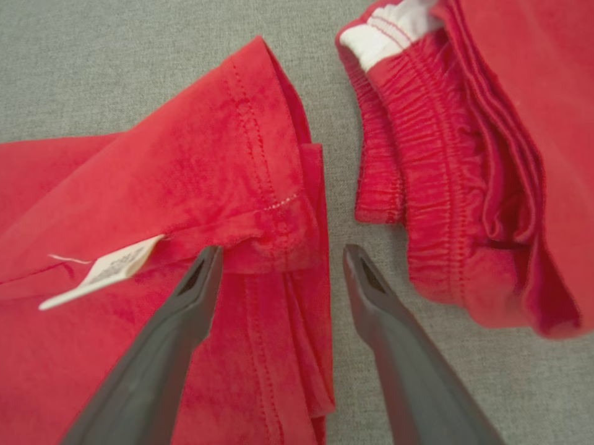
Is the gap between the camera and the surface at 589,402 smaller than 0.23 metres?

Yes

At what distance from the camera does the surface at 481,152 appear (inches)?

Approximately 3.6 inches

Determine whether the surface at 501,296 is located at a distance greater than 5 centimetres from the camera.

Yes

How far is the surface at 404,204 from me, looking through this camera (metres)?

Approximately 0.109 metres

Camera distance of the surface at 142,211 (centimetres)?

Approximately 10.5 centimetres

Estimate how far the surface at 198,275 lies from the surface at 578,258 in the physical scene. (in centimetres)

Approximately 10.2 centimetres

